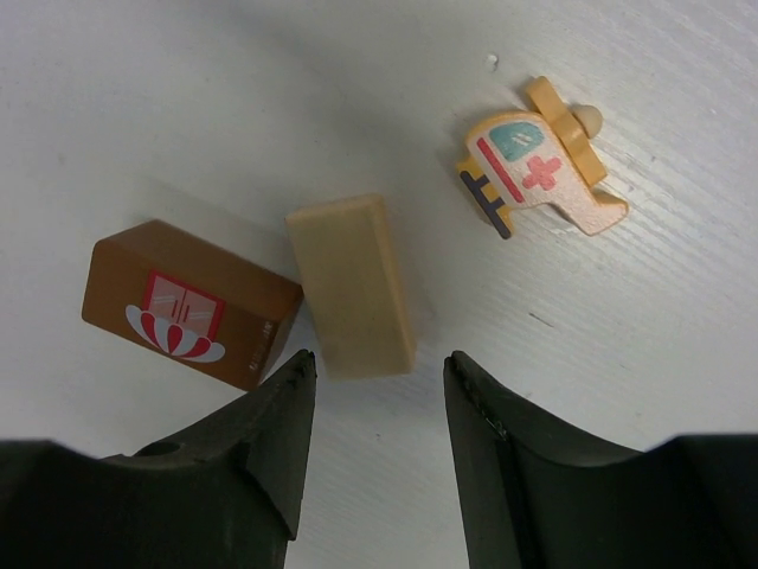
[request] Nudging the darker brown block located at (178,295) so it sits nearer the image's vertical centre line means moving it which way, left or right?
[reply] right
[request] Would turning the camera left swing it toward or away from the darker brown block located at (178,295)?
[reply] toward
